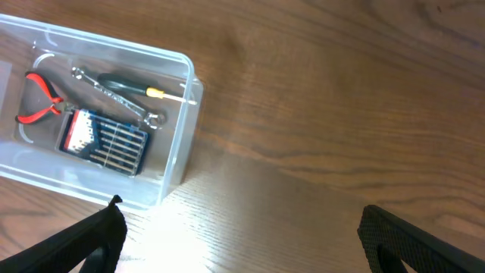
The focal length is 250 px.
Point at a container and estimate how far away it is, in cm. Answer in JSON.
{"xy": [44, 48], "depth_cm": 39.5}
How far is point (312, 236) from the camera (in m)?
0.35
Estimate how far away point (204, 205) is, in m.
0.36
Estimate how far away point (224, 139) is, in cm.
36.4
